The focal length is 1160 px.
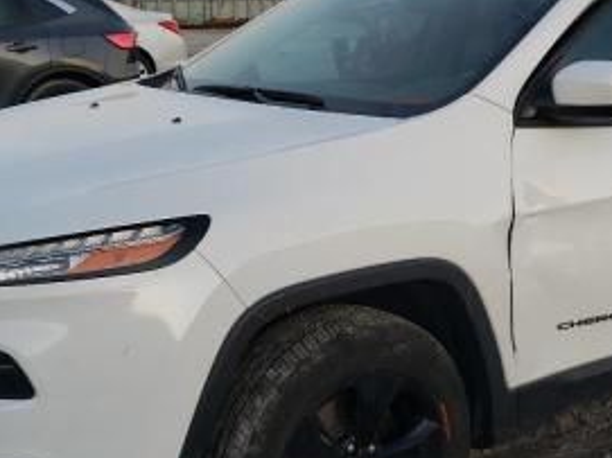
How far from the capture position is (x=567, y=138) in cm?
311

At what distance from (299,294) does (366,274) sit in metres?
0.19

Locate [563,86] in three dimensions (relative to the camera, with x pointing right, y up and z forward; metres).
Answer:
(0.68, 0.38, 3.00)

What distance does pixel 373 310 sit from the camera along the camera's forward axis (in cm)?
291

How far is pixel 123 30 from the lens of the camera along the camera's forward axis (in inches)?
367

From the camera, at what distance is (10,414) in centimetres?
251

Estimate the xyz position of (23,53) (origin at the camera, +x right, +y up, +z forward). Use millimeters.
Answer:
(-2092, 1316, 8933)

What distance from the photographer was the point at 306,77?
360cm

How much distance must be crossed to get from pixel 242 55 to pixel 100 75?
5392 millimetres

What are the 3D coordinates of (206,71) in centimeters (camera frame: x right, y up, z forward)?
(-33, 54, 399)

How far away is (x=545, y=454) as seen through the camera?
154 inches

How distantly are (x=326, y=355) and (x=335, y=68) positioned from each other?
1161 mm

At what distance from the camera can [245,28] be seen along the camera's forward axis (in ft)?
14.3

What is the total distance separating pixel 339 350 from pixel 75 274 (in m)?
0.64

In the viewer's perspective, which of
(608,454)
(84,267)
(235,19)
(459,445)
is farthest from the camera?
(235,19)

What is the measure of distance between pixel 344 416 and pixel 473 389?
0.42m

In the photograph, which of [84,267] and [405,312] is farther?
[405,312]

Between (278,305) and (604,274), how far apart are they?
3.38 feet

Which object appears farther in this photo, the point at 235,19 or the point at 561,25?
the point at 235,19

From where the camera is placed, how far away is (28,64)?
8.94m

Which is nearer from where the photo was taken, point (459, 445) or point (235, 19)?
point (459, 445)

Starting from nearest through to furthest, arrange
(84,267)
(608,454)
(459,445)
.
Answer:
(84,267) → (459,445) → (608,454)

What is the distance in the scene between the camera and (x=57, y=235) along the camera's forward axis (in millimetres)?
2567
